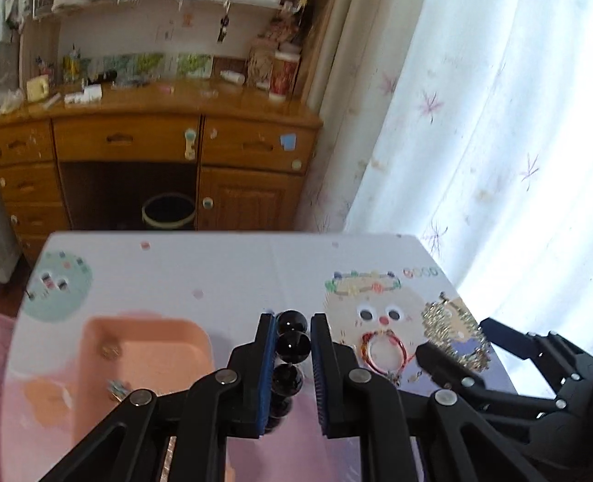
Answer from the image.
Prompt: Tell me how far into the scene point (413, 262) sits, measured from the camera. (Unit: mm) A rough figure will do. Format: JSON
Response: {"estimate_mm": 480}

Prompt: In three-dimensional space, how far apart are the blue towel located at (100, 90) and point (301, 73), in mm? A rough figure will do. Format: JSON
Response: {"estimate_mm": null}

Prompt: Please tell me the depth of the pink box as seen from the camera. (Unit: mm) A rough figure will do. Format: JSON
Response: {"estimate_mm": 245}

